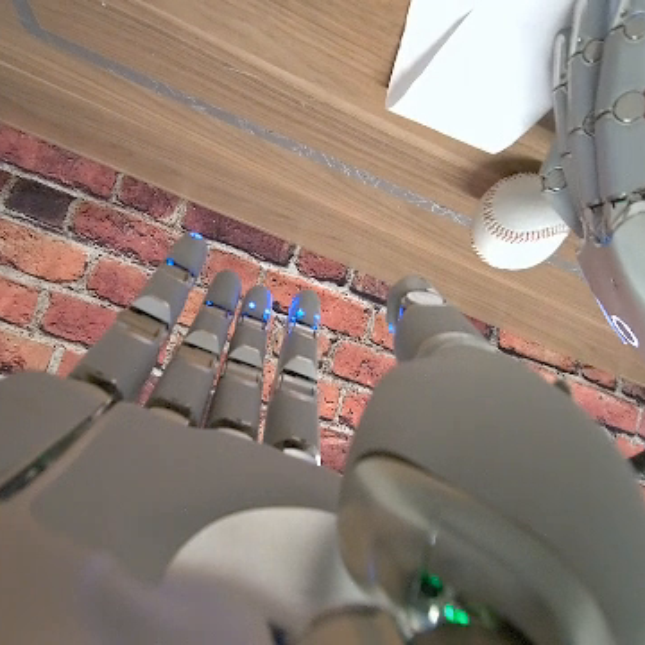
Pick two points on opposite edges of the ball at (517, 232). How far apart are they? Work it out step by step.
True size: about 6.9 cm
Opposite edges: (493, 186), (535, 265)
Size in the image = sqrt((535 - 493)^2 + (265 - 186)^2) = 89 px
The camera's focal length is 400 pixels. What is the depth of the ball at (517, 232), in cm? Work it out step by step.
Depth = focal length * true size / size in the image = 400 * 6.9 / 89 = 31.0 cm
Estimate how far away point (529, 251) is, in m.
0.318
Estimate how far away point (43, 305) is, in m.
0.580
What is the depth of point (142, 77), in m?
0.374
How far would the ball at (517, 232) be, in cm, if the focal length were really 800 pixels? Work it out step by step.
Depth = focal length * true size / size in the image = 800 * 6.9 / 89 = 62.0 cm
